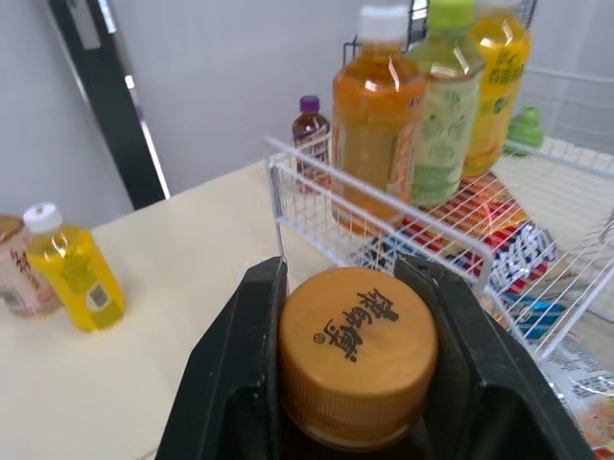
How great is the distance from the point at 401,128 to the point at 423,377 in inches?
7.87

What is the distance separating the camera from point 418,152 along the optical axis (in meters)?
0.290

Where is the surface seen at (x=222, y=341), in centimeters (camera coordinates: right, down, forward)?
(-1.4, 1.8, 6.3)

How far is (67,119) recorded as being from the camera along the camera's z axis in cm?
65.2

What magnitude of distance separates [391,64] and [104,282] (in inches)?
14.62

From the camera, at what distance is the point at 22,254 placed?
418 millimetres

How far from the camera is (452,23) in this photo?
0.791ft

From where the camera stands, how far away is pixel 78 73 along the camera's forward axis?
0.607 m

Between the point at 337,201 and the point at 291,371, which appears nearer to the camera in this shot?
the point at 291,371

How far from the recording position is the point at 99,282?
16.18 inches

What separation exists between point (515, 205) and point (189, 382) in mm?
387

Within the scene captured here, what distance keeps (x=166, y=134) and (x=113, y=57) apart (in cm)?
17.7

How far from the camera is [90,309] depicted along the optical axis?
41.3 cm

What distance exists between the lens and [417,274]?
83 millimetres

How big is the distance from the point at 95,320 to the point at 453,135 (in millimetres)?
415

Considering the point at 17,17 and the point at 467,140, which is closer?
the point at 467,140

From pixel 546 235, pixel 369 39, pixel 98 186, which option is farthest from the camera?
pixel 98 186

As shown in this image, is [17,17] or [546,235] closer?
[546,235]

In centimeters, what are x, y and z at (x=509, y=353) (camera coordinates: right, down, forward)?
(3.3, 2.0, 6.1)

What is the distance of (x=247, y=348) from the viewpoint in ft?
0.199

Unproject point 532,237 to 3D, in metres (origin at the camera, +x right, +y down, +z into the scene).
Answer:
(0.213, 0.005, 0.354)

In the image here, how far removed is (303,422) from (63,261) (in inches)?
15.32

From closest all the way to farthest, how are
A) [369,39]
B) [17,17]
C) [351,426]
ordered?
1. [351,426]
2. [369,39]
3. [17,17]
